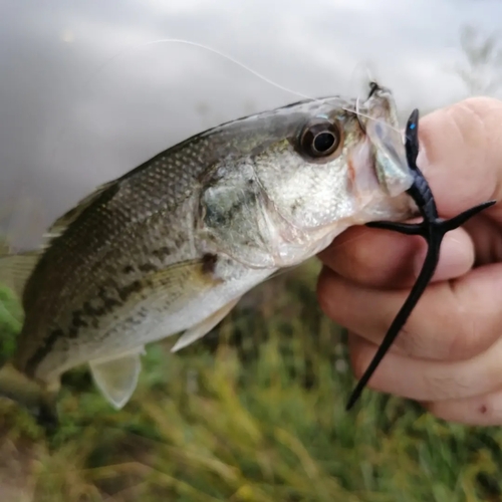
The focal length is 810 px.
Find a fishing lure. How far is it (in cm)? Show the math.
Pixel: (428, 234)
Opposite edges: (349, 409), (416, 110)
Span in the image = √((416 − 349)² + (409 − 110)²) = 306 px
Physical span ≈ 9.3 cm
Distance from the camera = focal length × physical span ÷ span in the image = 810 × 9.3 ÷ 306 = 24.6 cm
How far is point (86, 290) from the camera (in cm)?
28.1
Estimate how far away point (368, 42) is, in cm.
30.7
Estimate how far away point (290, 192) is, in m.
0.254
